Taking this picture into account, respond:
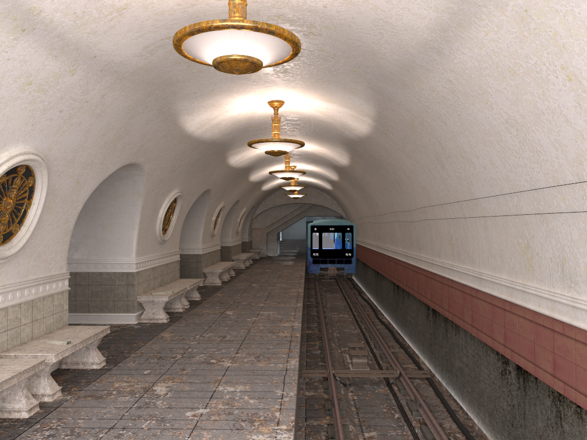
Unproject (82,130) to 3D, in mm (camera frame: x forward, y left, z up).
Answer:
(5989, 2489, 1050)

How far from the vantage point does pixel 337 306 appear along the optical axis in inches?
738

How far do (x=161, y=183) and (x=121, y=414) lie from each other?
566cm

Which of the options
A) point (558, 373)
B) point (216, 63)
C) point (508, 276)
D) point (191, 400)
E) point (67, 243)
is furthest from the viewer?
point (67, 243)

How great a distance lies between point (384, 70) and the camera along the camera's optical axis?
5892 millimetres

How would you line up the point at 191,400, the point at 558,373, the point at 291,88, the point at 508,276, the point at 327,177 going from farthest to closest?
1. the point at 327,177
2. the point at 291,88
3. the point at 508,276
4. the point at 191,400
5. the point at 558,373

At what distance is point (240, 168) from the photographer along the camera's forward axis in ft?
49.7

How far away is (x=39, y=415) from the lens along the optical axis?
4.95 m

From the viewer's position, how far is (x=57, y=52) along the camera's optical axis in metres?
4.54

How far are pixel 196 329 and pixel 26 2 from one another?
21.0 feet

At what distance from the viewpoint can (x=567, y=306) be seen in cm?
452

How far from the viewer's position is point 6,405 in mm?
4912

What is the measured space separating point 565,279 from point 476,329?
2.65 m

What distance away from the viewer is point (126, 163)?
782 cm

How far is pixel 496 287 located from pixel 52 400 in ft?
17.1

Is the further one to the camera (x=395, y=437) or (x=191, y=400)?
(x=395, y=437)

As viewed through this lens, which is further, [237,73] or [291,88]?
[291,88]

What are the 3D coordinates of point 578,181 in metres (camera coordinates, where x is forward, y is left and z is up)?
(4.01, -2.25, 0.30)

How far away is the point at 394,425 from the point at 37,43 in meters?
6.69

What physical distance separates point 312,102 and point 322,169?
30.4 ft

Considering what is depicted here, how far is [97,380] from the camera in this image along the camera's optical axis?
606 centimetres

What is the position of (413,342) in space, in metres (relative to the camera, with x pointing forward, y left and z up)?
(11.69, -2.76, -2.83)

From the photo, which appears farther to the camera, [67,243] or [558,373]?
[67,243]
